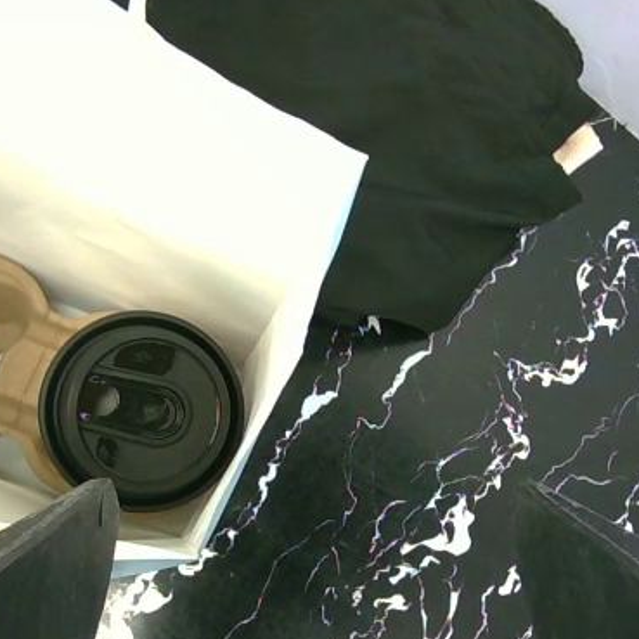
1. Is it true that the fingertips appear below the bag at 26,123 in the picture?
yes
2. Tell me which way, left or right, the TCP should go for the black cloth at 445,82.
right
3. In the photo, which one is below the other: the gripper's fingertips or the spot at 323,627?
the spot at 323,627
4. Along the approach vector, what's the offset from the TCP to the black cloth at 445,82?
about 14.2 inches
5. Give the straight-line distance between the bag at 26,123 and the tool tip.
about 7.0 inches
